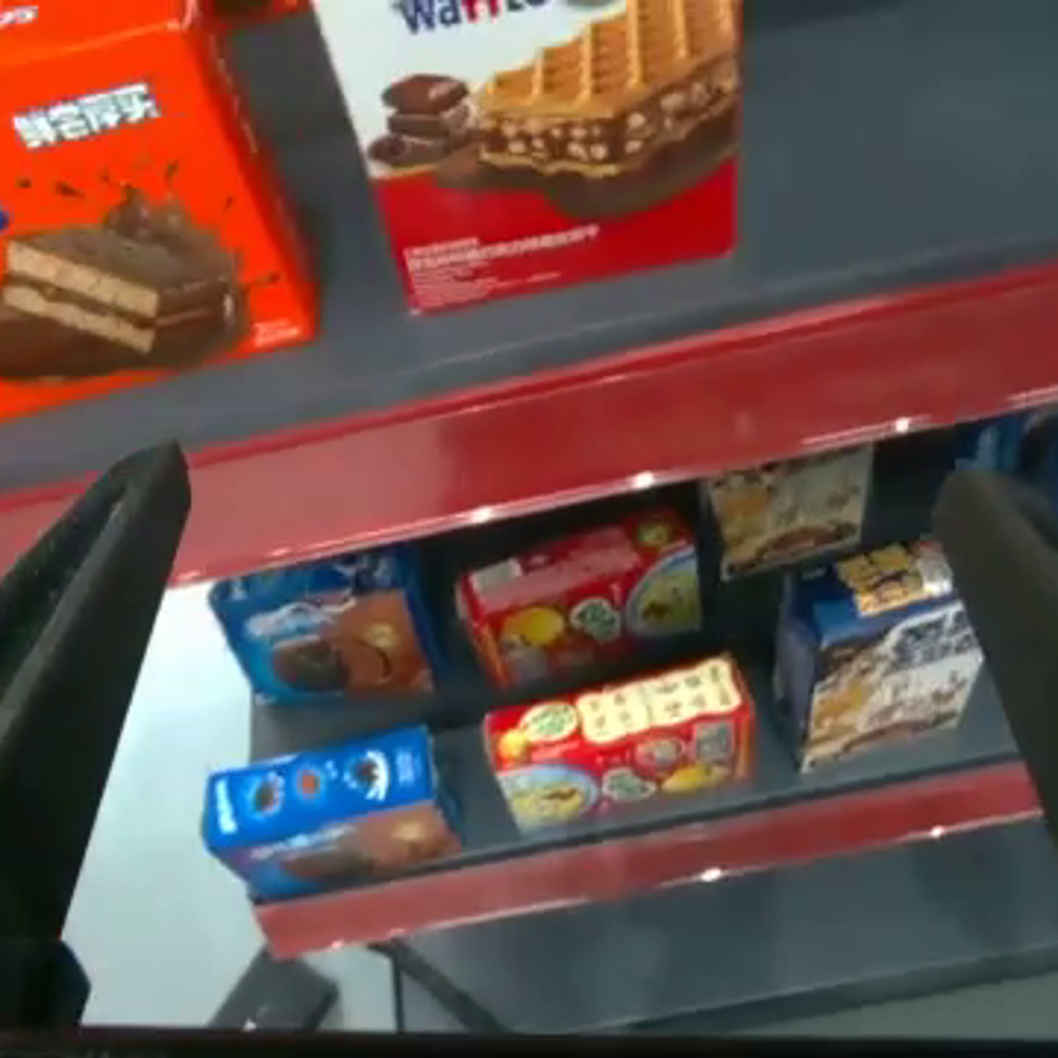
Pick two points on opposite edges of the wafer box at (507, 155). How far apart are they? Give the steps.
Real size ≈ 9.6 cm
Endpoints: (365, 155), (733, 155)
Size in the image = 733 - 365 = 368 px
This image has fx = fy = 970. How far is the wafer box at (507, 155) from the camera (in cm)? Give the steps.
Depth = focal length × real size / size in the image = 970 × 9.6 / 368 = 25.3 cm
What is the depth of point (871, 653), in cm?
52.0
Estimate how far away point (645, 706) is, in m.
0.576
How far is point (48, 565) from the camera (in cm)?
10.0
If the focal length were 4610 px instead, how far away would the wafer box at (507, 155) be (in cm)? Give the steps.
Depth = focal length × real size / size in the image = 4610 × 9.6 / 368 = 120.3 cm
